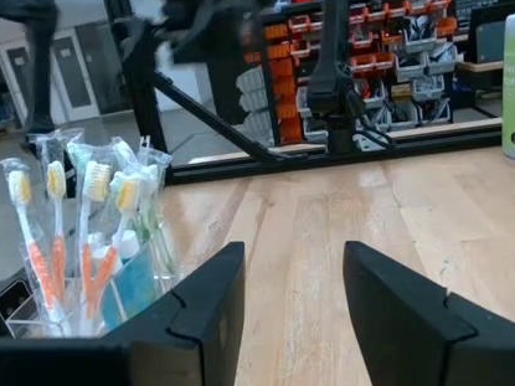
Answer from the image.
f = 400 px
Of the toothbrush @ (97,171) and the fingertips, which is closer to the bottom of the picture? the fingertips
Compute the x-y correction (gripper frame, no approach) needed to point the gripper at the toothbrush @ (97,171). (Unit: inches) 5.2 in to the left, 1.7 in down
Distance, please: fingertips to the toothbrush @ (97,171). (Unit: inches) 9.6 in
